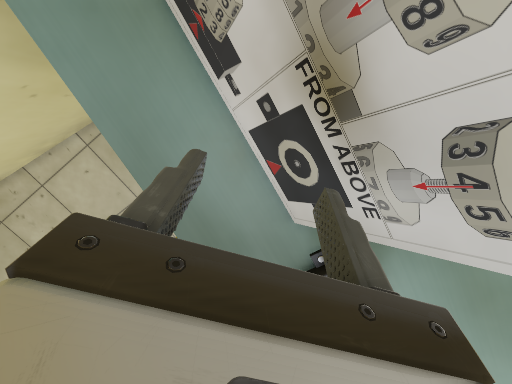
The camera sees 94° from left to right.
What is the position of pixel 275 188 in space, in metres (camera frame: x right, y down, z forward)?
(0.024, -0.004, 0.298)

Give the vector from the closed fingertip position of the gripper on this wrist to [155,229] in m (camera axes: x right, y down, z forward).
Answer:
(-0.039, 0.019, -0.070)

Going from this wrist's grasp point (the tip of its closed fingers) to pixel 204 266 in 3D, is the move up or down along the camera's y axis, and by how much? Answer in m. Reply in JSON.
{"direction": "down", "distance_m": 0.024}

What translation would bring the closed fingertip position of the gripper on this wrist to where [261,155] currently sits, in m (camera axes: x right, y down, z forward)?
(0.002, -0.036, 0.122)

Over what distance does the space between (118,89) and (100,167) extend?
42.13 inches

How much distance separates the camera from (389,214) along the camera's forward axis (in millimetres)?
175

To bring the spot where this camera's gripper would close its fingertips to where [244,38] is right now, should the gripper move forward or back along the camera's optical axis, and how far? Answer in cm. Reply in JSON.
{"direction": "forward", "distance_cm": 3.1}

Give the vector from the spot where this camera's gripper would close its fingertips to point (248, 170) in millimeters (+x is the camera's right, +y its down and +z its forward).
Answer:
(-14, -21, 145)

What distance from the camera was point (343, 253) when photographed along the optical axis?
0.106 m

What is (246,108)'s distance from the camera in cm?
24.1

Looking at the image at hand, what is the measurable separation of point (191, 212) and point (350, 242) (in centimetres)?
24.2

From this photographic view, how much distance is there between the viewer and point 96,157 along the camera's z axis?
44.95 inches

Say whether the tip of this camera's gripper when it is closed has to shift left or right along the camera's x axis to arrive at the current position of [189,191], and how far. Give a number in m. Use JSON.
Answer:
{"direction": "left", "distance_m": 0.037}

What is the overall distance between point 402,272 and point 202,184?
309mm

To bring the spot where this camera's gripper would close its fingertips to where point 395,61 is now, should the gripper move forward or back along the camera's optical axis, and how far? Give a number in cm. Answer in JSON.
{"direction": "back", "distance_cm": 3.9}

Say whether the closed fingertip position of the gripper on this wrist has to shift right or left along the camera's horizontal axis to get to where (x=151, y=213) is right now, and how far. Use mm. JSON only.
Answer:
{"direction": "left", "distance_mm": 42}

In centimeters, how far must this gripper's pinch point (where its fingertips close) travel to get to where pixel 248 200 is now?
15.9

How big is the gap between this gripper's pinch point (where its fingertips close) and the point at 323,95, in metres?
0.071

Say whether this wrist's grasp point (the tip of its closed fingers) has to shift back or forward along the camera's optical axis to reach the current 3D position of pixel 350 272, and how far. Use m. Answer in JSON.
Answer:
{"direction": "back", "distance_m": 0.055}

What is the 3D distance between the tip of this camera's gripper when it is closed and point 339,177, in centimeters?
7.5
